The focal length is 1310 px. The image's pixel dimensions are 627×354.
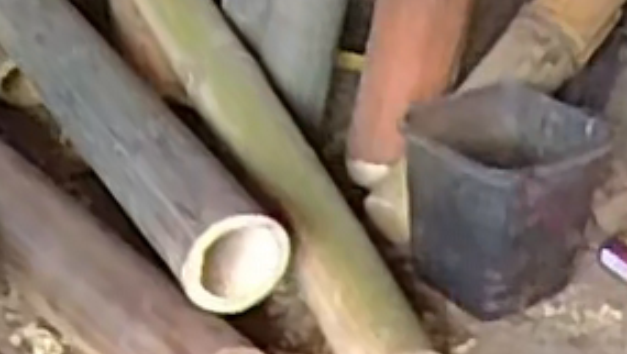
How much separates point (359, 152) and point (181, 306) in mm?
263

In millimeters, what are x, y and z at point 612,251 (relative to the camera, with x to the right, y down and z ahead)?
(200, 50, 874)

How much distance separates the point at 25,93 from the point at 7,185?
0.812ft

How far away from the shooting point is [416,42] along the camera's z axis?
3.139 feet

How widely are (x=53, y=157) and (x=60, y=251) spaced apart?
27.1 centimetres

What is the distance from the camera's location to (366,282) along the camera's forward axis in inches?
33.10

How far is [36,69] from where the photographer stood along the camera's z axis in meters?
1.041

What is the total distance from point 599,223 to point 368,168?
17.7 cm

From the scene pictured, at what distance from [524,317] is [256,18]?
0.332 metres

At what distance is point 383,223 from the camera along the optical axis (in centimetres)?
94.0

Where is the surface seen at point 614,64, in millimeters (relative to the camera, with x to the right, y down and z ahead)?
(271, -101, 1176)

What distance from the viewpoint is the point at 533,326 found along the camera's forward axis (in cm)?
87.7

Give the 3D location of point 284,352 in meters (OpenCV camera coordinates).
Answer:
(-0.019, 0.117, 0.873)

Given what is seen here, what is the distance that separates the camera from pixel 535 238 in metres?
0.864

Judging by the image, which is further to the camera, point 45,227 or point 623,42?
point 623,42

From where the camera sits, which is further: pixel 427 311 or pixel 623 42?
pixel 623 42

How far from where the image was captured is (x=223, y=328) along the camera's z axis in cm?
79.8

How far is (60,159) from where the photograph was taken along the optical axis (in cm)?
110.4

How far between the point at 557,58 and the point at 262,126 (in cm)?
22.9

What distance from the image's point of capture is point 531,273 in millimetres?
866
